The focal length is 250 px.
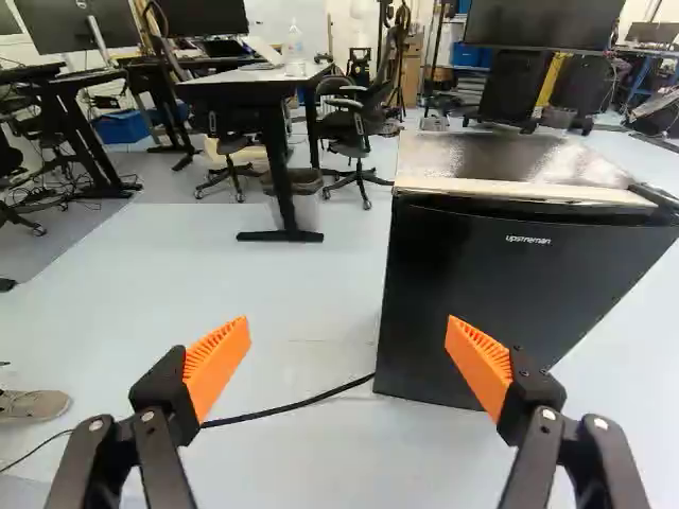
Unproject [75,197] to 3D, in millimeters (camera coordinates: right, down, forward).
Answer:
(-2546, -630, 2277)

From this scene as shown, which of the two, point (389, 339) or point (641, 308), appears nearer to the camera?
point (389, 339)

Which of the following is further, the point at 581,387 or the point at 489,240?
the point at 581,387

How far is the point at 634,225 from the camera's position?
396mm

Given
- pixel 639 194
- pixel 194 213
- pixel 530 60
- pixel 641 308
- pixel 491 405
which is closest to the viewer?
pixel 491 405

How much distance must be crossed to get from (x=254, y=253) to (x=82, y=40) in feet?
6.013

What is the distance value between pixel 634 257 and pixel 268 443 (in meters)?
1.060

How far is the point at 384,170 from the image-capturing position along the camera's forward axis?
2.553 meters

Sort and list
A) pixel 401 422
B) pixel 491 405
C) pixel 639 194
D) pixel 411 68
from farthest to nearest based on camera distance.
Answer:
pixel 411 68, pixel 401 422, pixel 639 194, pixel 491 405

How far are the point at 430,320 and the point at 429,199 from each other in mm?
314

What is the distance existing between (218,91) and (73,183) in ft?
9.264

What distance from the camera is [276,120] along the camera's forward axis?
1099mm

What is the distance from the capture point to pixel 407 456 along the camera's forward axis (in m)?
0.806

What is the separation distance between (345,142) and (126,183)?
214.5 cm

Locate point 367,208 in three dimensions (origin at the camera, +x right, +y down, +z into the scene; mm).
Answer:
(133, -441, 1956)

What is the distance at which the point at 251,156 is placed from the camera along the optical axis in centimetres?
267.9

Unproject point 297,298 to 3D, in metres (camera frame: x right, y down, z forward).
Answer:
(-0.272, 0.171, 1.308)

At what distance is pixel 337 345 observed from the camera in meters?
1.107

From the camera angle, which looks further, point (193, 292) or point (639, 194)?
point (193, 292)

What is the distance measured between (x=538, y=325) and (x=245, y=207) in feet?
6.721

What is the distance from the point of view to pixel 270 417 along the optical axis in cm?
89.8

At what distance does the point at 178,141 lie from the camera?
3.500 metres

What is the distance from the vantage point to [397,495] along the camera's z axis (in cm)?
73.5
